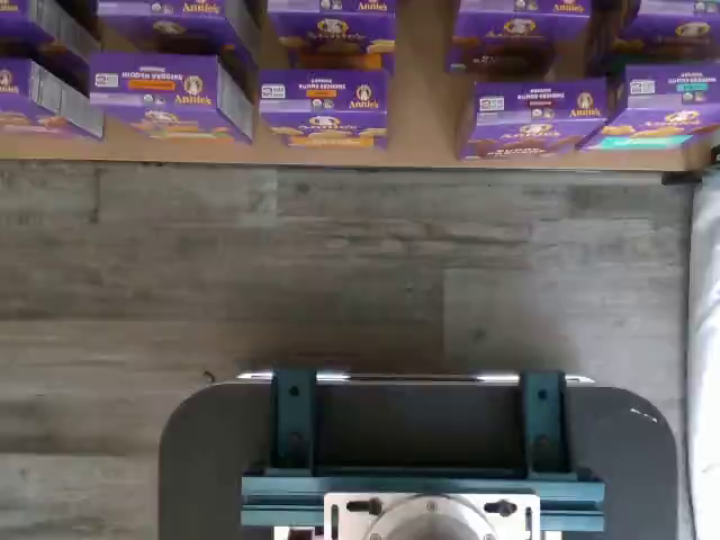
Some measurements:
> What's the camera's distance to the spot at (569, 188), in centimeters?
approx. 98.2 centimeters
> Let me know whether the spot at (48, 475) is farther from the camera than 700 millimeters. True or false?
true
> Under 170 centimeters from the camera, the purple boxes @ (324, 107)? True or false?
true
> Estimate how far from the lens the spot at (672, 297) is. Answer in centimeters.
approx. 98.0 centimeters
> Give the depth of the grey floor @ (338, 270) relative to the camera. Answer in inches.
approx. 39.4 inches
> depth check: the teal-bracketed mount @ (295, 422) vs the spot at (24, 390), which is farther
the spot at (24, 390)
